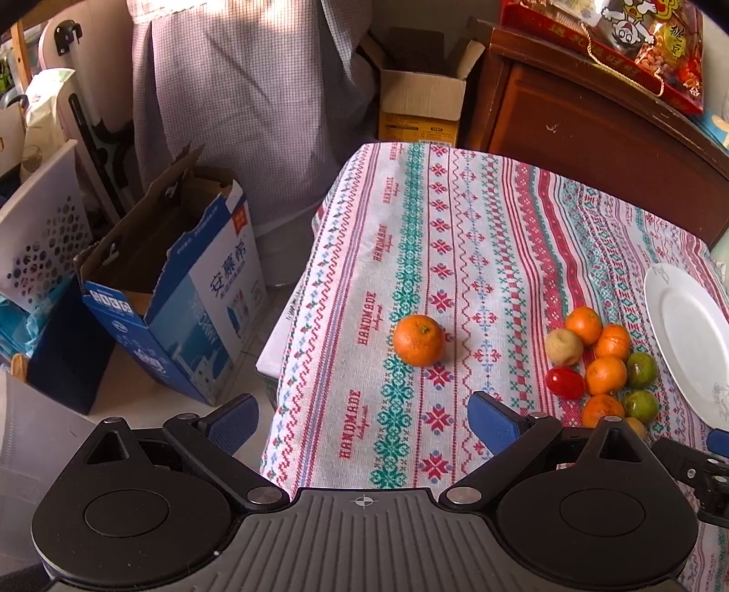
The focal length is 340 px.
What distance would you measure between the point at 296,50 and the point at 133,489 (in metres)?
0.45

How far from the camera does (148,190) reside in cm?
31.4

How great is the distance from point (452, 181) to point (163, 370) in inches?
17.35

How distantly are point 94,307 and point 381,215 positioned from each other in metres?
0.36

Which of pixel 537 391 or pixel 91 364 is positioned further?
pixel 91 364

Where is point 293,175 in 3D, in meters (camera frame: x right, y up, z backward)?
(-0.109, 0.207, -0.468)

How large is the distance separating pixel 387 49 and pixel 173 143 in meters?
0.50

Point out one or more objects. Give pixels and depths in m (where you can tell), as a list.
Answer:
- white perforated basket (41, 228)
- cardboard box (419, 105): 0.430 m
- open blue carton (182, 292): 0.352 m
- lone orange (418, 339): 0.189 m

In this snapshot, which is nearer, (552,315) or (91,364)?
(552,315)

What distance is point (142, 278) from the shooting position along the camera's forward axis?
387 mm

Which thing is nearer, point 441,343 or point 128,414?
point 441,343

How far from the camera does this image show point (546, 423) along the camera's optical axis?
0.286 feet

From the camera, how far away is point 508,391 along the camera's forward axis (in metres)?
0.20

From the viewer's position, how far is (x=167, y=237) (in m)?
0.42

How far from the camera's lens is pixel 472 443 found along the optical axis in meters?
0.18

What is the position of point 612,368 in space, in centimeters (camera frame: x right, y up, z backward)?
(16.5, -3.6, -18.3)

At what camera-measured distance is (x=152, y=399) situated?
1.598ft

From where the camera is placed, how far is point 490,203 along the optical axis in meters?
0.31
